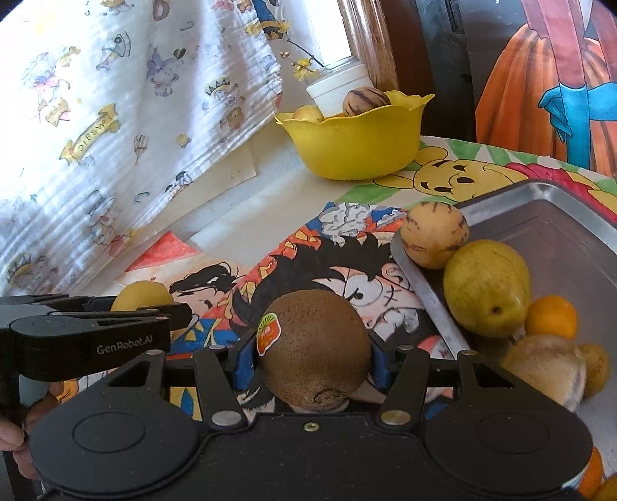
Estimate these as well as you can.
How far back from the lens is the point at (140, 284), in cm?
19.0
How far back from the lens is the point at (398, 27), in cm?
37.7
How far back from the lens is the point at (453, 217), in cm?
18.0
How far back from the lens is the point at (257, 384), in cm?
16.3
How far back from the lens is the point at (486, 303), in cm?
12.4
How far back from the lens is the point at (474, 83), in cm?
47.5
